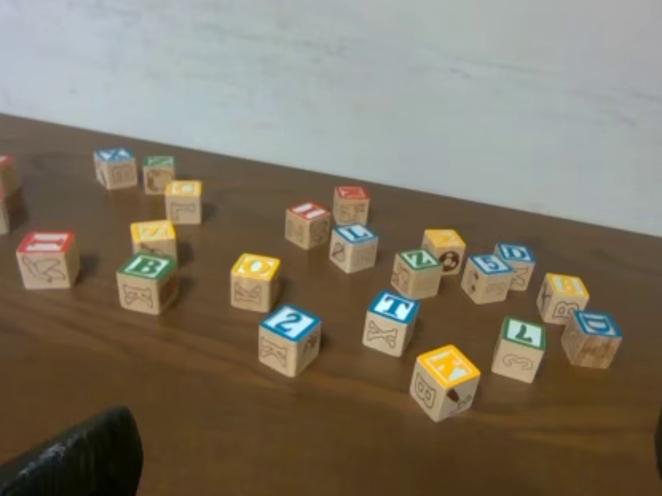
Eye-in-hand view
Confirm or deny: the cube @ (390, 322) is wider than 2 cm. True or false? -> True.
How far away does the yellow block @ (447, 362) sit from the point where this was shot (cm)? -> 31.5 cm or so.
